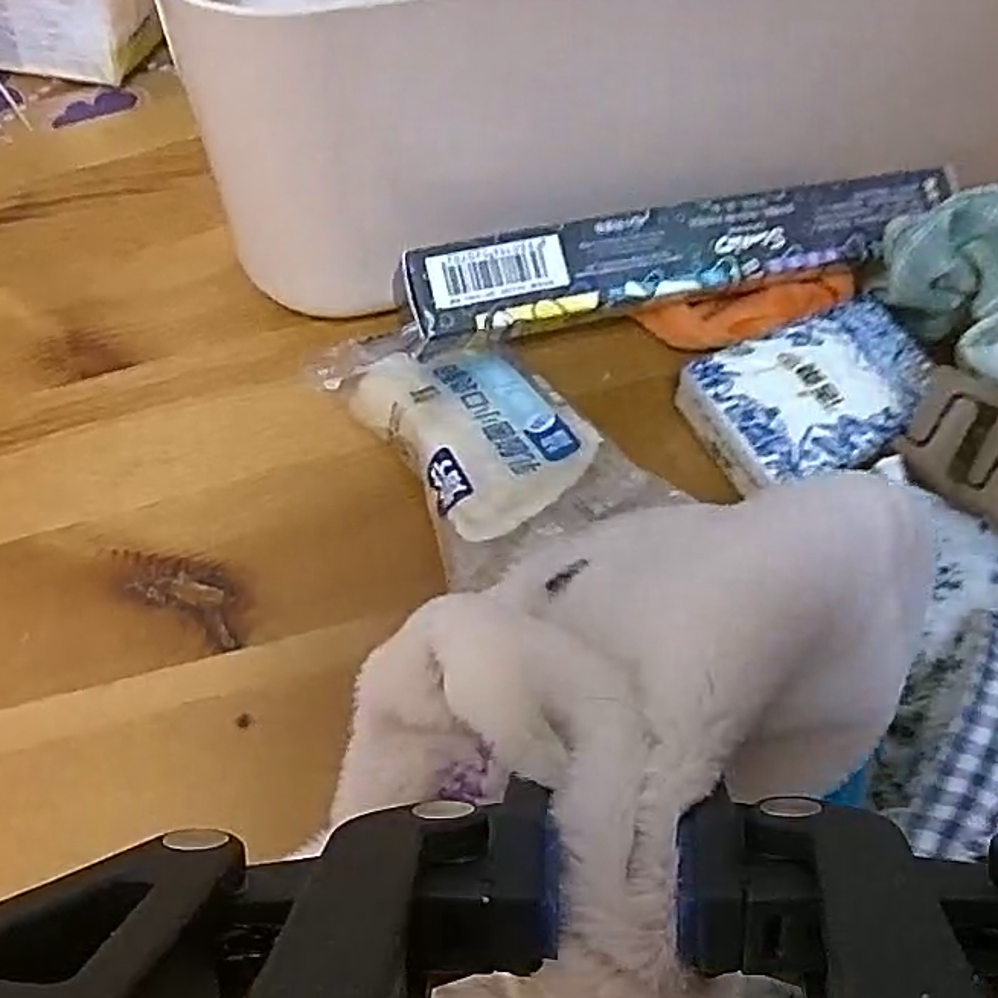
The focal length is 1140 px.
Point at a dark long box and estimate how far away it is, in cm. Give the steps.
Pixel: (680, 250)
Edge pixels: (669, 205), (686, 298)
Span in pixels = √((686 − 669)² + (298 − 205)²) = 95 px
True span ≈ 2.4 cm
Distance from the camera = focal length × true span ÷ span in pixels = 1140 × 2.4 ÷ 95 = 28.8 cm
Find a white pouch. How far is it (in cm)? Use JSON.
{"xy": [482, 441], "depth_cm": 26.5}
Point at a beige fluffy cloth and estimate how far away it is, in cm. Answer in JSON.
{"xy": [680, 646], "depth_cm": 12.2}
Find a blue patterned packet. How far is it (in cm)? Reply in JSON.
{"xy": [802, 395], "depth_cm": 28.6}
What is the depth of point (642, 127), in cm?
26.9
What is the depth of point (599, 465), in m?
0.264
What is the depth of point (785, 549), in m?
0.131
